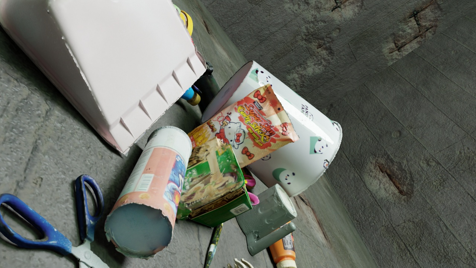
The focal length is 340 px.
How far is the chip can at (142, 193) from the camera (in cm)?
43.9
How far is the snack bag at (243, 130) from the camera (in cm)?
64.4
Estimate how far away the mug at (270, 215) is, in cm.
69.5
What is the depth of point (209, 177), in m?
0.51
